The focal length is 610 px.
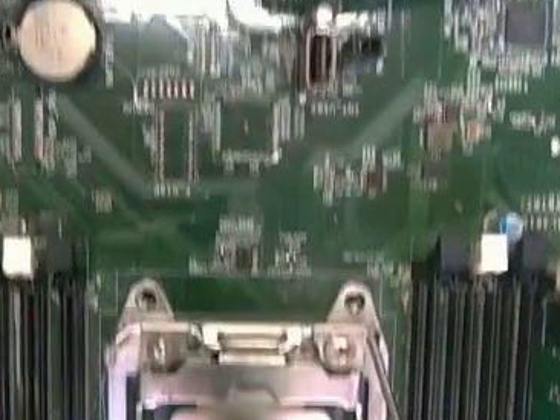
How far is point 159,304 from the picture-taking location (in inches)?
6.30

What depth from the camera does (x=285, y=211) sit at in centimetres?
16.6

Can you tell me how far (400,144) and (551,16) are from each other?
5.4cm

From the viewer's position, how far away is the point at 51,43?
15.1 centimetres

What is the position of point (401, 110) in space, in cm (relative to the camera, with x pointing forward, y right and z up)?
(17.0, 3.2, 2.7)

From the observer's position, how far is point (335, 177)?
0.168 m

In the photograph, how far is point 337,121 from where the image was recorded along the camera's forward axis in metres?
0.168

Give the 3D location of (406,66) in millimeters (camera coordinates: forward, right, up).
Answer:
(170, 33, 38)

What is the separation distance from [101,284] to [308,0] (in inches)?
3.69

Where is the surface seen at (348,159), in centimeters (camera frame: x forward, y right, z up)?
(16.8, 1.8, 1.3)

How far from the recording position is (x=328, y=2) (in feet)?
0.548

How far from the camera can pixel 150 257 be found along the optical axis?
16.1cm

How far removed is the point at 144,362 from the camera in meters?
0.156

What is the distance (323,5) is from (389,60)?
2.3cm

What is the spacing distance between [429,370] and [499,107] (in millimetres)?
74

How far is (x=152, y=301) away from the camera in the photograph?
16.0 centimetres

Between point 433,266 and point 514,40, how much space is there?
66 millimetres

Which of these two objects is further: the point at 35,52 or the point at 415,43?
the point at 415,43

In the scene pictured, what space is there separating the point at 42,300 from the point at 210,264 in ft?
0.150
